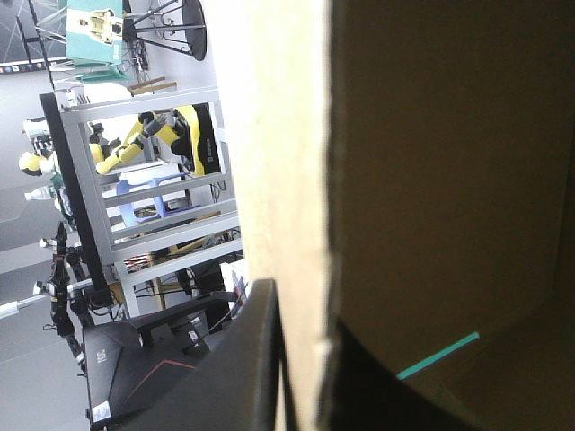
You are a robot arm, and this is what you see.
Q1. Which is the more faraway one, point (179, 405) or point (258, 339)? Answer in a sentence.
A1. Measured from the camera, the farther of point (179, 405) and point (258, 339) is point (258, 339).

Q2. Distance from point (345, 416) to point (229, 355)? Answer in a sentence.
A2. The vector from point (229, 355) to point (345, 416) has a length of 26mm.

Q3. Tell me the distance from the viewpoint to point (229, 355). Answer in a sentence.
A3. Measured from the camera, point (229, 355) is 79mm away.

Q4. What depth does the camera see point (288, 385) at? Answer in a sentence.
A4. Point (288, 385) sits 92mm from the camera.

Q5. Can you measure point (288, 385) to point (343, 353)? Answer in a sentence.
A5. The estimated distance from point (343, 353) to point (288, 385) is 19mm.

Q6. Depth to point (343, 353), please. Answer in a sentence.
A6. Point (343, 353) lies at roughly 80mm from the camera.

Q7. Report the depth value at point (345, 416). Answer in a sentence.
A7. Along the camera's viewing axis, point (345, 416) is 60mm out.

